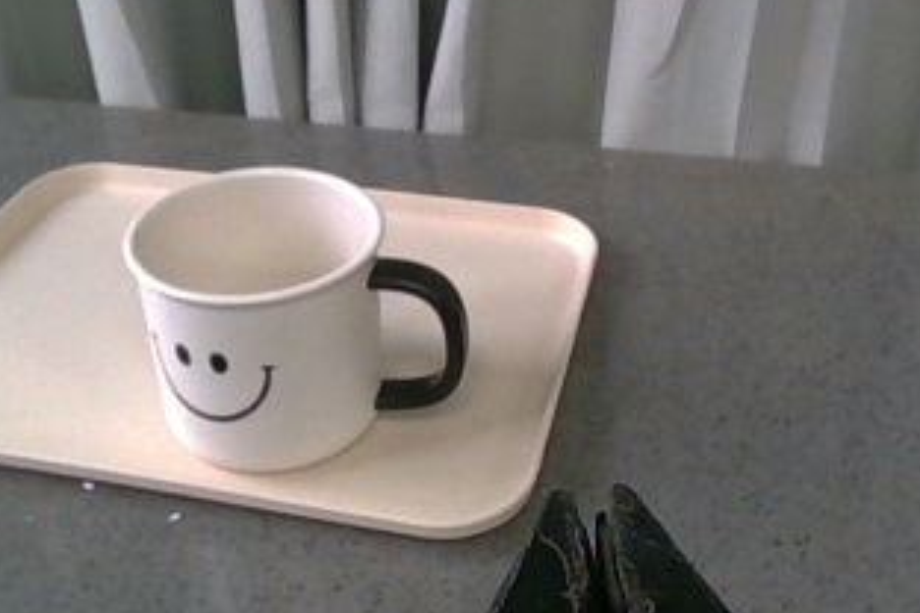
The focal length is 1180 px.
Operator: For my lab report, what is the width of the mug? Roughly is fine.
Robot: About 11 centimetres, judging by the image.
